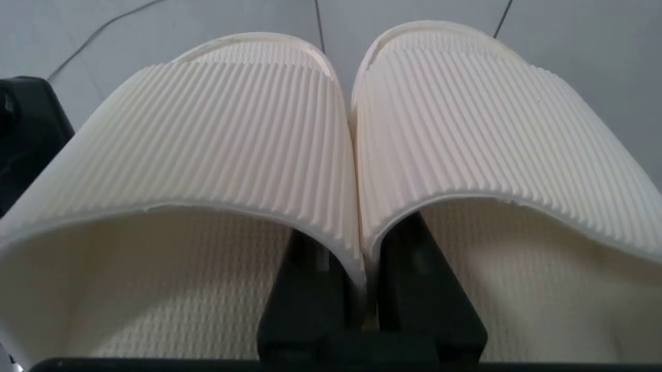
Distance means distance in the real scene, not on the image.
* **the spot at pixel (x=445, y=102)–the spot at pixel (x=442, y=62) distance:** 3.5 cm
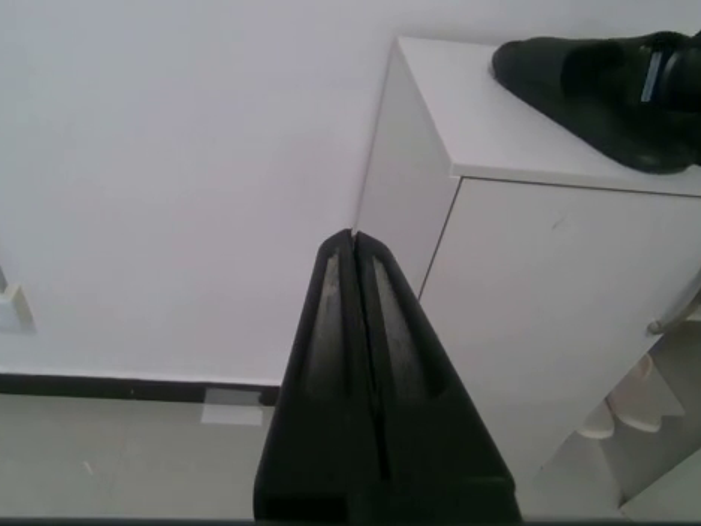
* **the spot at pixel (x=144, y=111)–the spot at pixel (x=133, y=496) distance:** 73.8 cm
